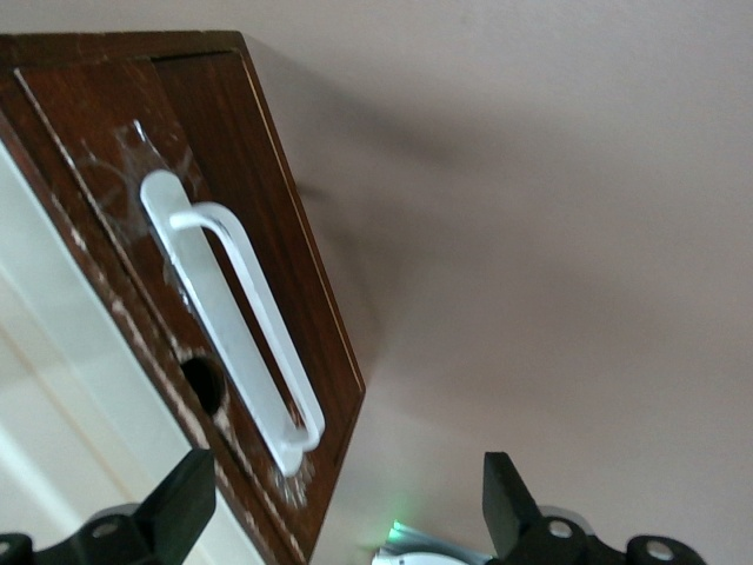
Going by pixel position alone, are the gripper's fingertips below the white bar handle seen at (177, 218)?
yes

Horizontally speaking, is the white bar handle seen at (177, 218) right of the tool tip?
no

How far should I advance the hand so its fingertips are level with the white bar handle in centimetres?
7.4 centimeters

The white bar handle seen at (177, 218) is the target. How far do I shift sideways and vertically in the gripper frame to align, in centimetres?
8.7 centimeters to the left and 7.6 centimeters up

